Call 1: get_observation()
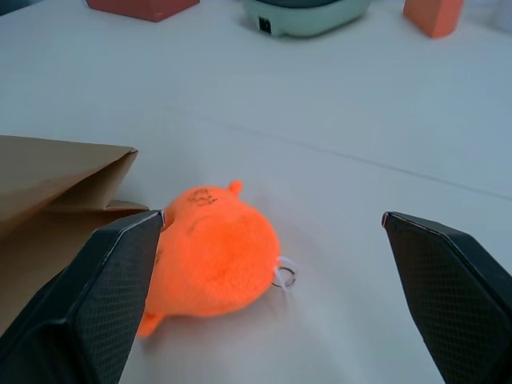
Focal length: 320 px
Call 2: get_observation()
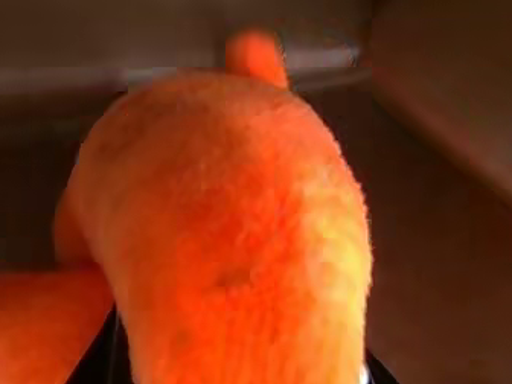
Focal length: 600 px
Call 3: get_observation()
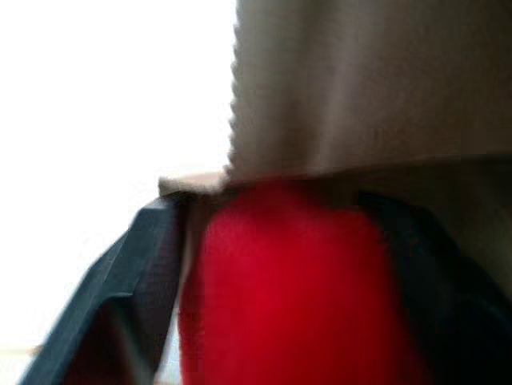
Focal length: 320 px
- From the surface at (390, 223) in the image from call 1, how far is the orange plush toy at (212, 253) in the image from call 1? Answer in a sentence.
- They're about 9.3 cm apart.
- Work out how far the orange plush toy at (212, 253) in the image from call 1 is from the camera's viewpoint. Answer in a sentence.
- It's about 16.4 cm away.
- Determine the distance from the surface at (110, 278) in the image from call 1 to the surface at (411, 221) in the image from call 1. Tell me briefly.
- Approximately 7.8 cm.
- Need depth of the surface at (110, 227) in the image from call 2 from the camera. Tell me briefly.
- 7.4 cm or so.
